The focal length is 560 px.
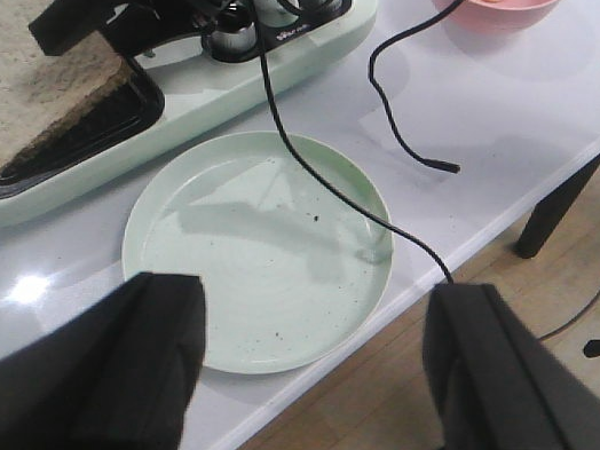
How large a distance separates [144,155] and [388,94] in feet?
0.707

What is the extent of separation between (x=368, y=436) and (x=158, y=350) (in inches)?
42.24

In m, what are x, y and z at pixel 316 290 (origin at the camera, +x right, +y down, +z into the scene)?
(0.012, 0.045, 0.390)

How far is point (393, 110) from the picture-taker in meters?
0.477

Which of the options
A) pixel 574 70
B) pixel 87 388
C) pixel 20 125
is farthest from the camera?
pixel 574 70

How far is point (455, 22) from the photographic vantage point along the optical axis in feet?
1.626

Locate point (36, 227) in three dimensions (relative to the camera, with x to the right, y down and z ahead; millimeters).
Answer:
(-190, 1, 416)

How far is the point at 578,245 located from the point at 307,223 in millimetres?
1065

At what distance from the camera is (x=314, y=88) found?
0.486m

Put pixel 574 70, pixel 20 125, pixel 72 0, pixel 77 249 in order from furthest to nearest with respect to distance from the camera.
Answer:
pixel 574 70, pixel 77 249, pixel 20 125, pixel 72 0

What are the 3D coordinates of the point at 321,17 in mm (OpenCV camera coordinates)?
(17, -166, 441)

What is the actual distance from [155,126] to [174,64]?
0.193 feet

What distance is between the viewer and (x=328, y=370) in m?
0.368

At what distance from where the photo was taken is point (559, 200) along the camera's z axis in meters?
1.016

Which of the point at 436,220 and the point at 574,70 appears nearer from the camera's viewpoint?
the point at 436,220

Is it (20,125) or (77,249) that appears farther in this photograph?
(77,249)

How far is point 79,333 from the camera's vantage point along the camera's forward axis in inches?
3.52

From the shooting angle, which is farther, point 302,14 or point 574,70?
point 574,70

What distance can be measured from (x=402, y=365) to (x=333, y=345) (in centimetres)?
83.6

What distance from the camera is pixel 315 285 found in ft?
1.285

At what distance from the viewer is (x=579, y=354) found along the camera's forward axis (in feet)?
3.797

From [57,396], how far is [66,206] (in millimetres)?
379

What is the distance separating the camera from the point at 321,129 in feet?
1.523
